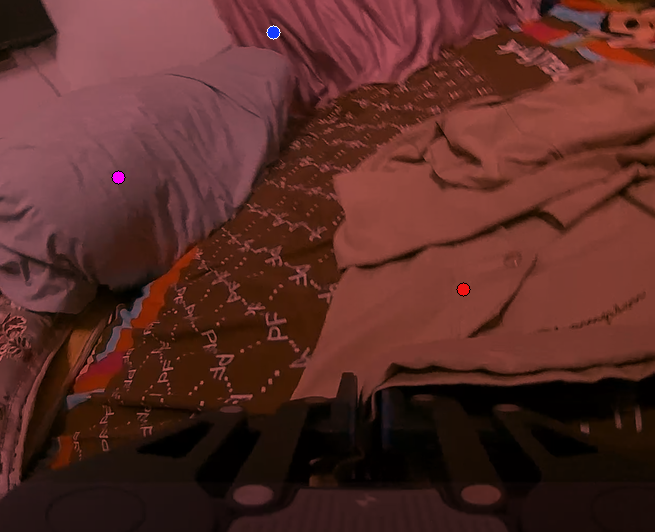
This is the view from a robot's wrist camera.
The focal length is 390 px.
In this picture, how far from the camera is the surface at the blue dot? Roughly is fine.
That's 47 inches.
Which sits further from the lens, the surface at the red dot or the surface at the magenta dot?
The surface at the magenta dot is the more distant one.
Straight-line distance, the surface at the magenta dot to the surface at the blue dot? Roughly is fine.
About 35 inches.
